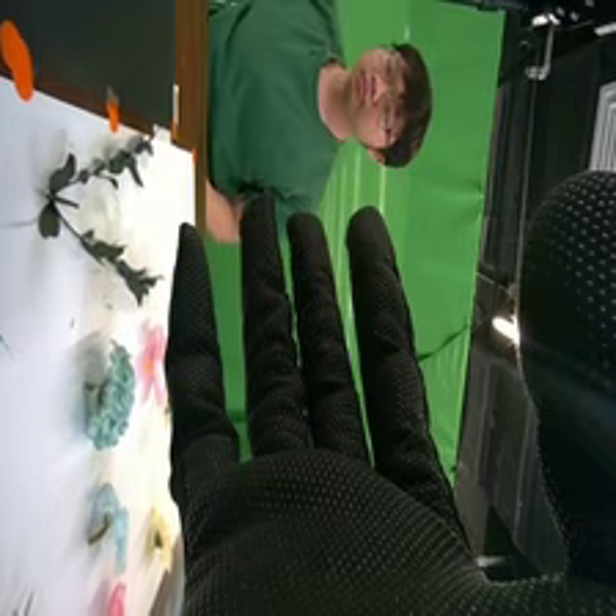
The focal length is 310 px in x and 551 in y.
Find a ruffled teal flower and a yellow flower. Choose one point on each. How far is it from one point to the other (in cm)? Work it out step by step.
Ruffled teal flower: at (111, 405), depth ≈ 22.3 cm
Yellow flower: at (158, 540), depth ≈ 34.6 cm
Offset in the image plane ≈ 11.1 cm
Depth offset = 34.6 - 22.3 = 12.3 cm
Straight-line distance = √(offset in the image plane² + depth offset²) = √(11.1² + 12.3²) = 16.6 cm
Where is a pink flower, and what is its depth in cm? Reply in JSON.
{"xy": [149, 369], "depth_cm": 32.9}
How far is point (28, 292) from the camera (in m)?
0.18
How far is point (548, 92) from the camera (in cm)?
218.1
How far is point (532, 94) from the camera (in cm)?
232.4
